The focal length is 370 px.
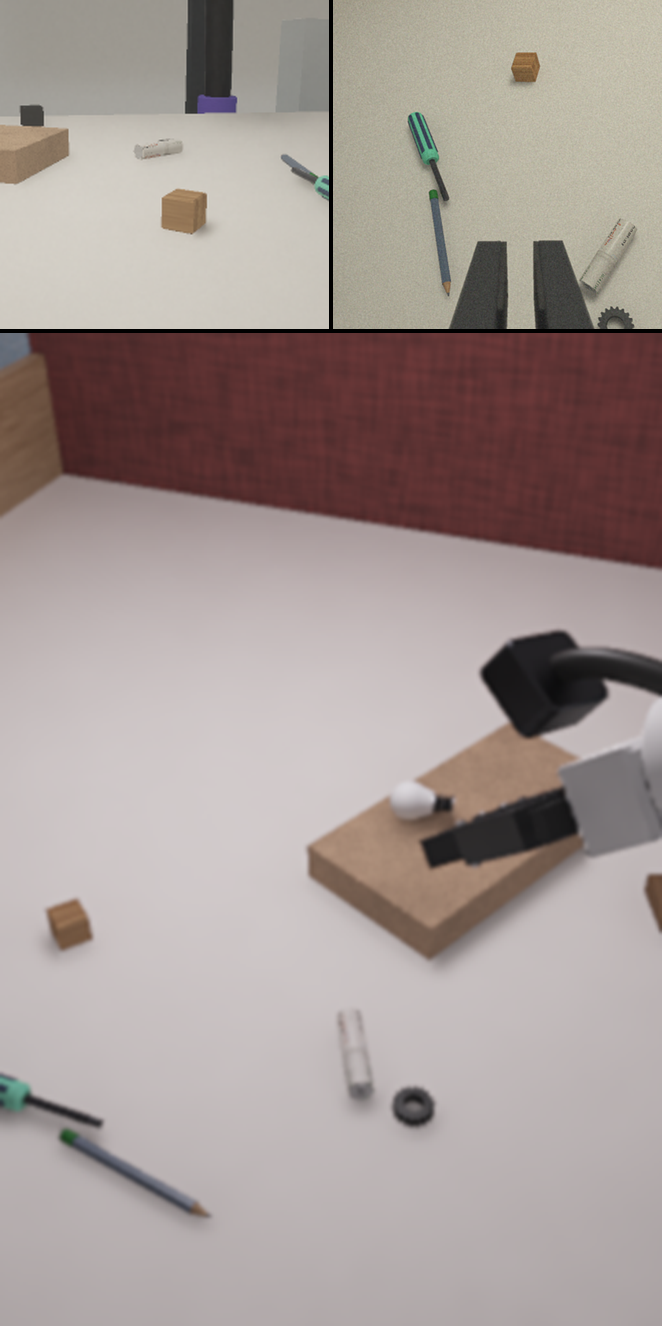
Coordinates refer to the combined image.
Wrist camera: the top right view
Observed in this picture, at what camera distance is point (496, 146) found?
426 millimetres

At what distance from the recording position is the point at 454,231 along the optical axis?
38.6 cm

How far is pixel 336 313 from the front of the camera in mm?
379

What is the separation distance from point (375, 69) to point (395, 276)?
0.33 m

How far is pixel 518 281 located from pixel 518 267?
0.042 ft

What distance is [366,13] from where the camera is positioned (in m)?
0.66

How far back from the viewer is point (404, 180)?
0.44 metres

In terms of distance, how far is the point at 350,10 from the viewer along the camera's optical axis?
67.6 cm

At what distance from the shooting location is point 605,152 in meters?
0.38

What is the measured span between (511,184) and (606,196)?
0.10 m

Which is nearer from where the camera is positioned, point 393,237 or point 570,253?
point 570,253

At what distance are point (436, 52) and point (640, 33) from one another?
0.911 ft

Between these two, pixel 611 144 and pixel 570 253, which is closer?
pixel 570 253

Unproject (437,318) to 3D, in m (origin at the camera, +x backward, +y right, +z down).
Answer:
(-0.346, -0.055, 0.141)

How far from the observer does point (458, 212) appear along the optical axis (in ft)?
1.30

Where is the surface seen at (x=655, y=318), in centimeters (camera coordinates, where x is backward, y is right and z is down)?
(-29.2, 12.5, 12.2)
